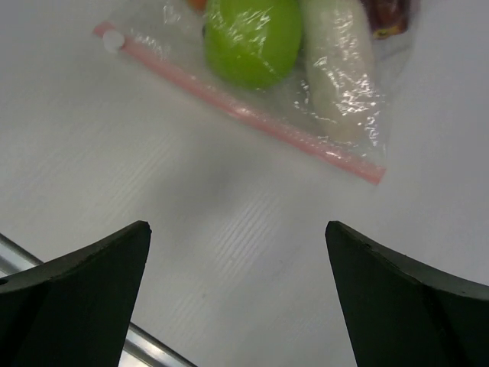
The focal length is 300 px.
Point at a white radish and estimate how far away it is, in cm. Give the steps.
Position in the image: (340, 59)
Edge pixels: (307, 75), (374, 64)
Span in pixels = sqrt((374 - 307)^2 + (75 - 64)^2) = 68 px
Actual span: about 5.2 cm
Depth = focal length * actual span / span in pixels = 300 * 5.2 / 68 = 22.9 cm
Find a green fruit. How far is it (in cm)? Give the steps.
Position in the image: (254, 36)
Edge pixels: (205, 43), (299, 43)
Span in pixels = 299 - 205 = 94 px
Actual span: about 7.1 cm
Depth = focal length * actual span / span in pixels = 300 * 7.1 / 94 = 22.7 cm
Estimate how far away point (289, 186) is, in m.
0.292
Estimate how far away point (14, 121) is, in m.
0.245
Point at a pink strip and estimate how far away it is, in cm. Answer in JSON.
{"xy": [309, 144], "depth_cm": 25.3}
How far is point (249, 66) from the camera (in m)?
0.223
